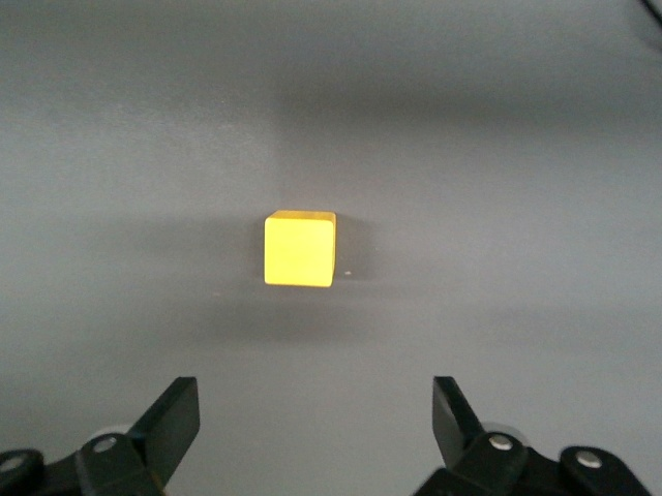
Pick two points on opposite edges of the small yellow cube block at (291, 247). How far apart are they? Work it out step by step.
True span ≈ 5.0 cm
Edges: (265, 247), (334, 249)
Span in pixels = sqrt((334 - 265)^2 + (249 - 247)^2) = 69 px
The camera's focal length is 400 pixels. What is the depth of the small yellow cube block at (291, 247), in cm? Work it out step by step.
Depth = focal length * true span / span in pixels = 400 * 5.0 / 69 = 29.0 cm
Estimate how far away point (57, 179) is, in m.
0.336
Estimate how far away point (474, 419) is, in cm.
11.9
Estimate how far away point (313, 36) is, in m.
0.306
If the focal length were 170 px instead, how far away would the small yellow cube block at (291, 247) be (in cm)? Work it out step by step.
Depth = focal length * true span / span in pixels = 170 * 5.0 / 69 = 12.3 cm
